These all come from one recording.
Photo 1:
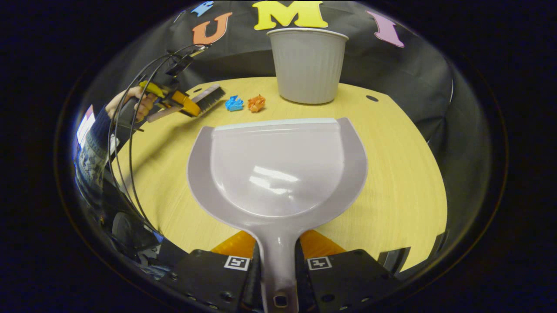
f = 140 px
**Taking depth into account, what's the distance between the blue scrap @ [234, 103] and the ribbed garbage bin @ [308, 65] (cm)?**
21.9 cm.

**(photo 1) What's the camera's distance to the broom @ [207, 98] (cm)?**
33.4 cm.

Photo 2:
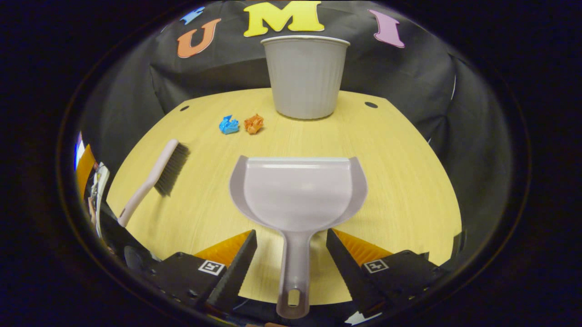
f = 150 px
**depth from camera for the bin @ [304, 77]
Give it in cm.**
26.3 cm.

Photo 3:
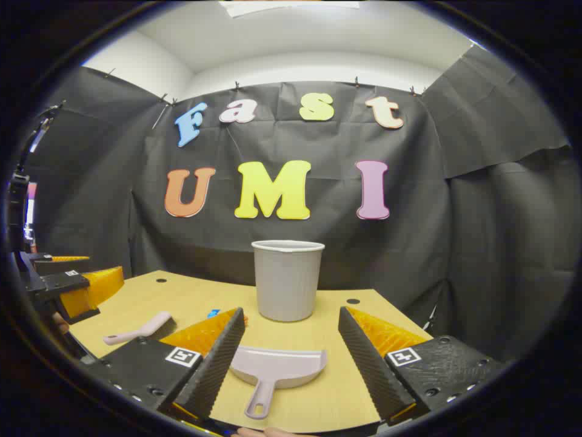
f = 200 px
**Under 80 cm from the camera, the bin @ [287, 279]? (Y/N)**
Y.

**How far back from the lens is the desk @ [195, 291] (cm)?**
68.6 cm.

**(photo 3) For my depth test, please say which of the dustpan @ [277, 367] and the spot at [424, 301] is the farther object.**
The spot at [424, 301].

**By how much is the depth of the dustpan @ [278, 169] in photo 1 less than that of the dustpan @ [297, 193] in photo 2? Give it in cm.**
5.3 cm.

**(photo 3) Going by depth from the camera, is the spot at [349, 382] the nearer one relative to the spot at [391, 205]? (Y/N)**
Y.

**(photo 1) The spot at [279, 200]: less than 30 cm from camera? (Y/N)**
Y.

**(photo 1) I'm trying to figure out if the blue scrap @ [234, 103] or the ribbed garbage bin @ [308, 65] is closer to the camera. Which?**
The ribbed garbage bin.

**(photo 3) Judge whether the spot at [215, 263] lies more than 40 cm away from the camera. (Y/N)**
Y.

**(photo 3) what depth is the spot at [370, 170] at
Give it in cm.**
83.9 cm.

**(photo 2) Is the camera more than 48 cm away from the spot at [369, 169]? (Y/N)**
N.

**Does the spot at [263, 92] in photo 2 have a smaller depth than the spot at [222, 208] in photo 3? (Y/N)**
Y.

